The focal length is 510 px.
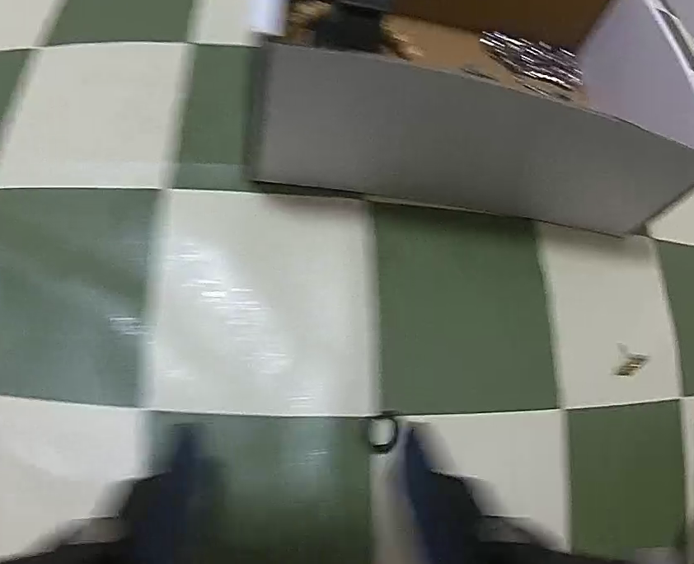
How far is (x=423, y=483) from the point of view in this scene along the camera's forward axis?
105mm

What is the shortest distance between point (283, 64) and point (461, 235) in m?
0.10

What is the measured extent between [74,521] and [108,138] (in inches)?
5.44

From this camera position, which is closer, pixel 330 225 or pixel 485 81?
pixel 485 81

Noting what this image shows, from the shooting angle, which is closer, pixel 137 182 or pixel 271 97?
pixel 271 97

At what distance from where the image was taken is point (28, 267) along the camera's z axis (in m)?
0.15

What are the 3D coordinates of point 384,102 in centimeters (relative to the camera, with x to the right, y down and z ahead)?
(1.1, -5.1, 13.8)

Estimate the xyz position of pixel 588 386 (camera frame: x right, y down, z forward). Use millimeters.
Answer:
(96, 40, 180)

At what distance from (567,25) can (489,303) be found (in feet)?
0.54

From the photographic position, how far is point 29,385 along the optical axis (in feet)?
0.45

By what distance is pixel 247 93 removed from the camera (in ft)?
0.64

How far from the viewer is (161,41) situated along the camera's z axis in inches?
7.72

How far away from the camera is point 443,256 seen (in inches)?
7.29

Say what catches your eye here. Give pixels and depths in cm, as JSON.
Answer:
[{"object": "open cardboard box", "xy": [457, 138], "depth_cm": 15.2}]

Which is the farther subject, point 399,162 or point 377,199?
point 377,199

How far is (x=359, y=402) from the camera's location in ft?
0.52

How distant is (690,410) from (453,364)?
0.420ft

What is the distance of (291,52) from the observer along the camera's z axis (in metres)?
0.12
